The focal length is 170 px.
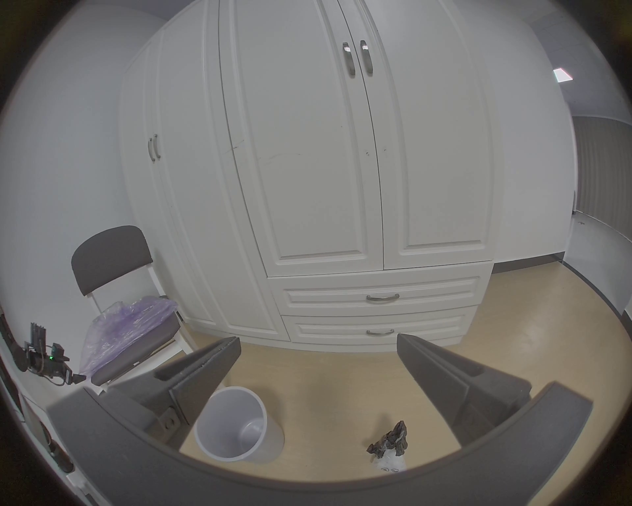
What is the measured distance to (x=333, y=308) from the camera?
59.9 cm

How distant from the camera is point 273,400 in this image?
552 mm

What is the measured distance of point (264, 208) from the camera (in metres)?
0.49

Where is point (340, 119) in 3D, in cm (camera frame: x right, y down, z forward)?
(6.3, -33.7, 35.5)

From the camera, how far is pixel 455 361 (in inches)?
1.97

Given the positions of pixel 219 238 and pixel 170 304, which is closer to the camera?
pixel 170 304

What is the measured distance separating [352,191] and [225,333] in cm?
96.9

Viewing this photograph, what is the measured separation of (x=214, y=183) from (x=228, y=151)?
0.386 feet

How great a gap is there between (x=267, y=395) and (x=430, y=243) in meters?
0.84

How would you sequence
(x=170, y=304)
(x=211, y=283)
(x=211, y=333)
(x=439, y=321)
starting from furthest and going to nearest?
1. (x=211, y=333)
2. (x=211, y=283)
3. (x=439, y=321)
4. (x=170, y=304)

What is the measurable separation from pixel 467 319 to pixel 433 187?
55.0cm

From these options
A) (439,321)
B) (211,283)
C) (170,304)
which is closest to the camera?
(170,304)

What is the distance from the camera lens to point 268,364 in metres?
0.72

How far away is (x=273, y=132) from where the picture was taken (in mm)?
395

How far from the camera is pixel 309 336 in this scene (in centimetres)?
70.5

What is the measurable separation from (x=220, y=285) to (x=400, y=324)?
2.502 feet

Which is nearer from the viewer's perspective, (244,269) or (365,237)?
(365,237)

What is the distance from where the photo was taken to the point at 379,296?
1.777 ft

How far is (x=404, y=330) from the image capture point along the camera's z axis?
58.9 cm

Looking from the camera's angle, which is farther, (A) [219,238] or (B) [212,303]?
(B) [212,303]

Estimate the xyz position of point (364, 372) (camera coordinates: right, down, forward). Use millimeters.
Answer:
(209, 500, 616)

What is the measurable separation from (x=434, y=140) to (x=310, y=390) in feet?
3.08

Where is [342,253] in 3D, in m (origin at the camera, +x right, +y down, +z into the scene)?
(0.081, 0.000, 0.512)
